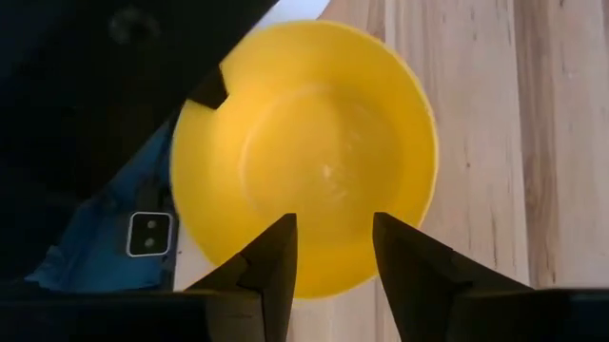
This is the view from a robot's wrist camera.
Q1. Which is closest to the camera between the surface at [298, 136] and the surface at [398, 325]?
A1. The surface at [398, 325].

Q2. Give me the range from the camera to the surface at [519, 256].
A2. 192 millimetres.

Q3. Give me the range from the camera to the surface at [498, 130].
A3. 208 millimetres.

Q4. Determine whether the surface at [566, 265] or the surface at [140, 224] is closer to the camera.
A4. The surface at [566, 265].

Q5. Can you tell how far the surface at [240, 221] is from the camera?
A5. 172 millimetres.

